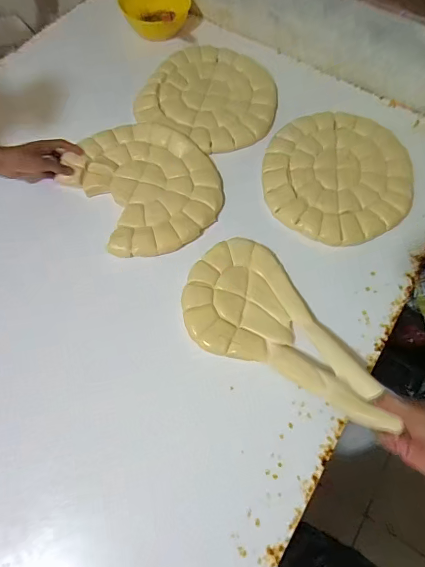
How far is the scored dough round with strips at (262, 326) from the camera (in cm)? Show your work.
Edges: (232, 239), (394, 434)
True size ≈ 39.3 cm
Size in pixels = √((394 − 232)² + (434 − 239)²) = 254 px
Focal length ≈ 390 px
Depth = focal length × true size / size in pixels = 390 × 39.3 / 254 = 60.3 cm
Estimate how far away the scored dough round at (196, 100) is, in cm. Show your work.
Edges: (133, 103), (277, 103)
True size ≈ 30.3 cm
Size in pixels = 277 − 133 = 144 px
Depth = focal length × true size / size in pixels = 390 × 30.3 / 144 = 82.1 cm
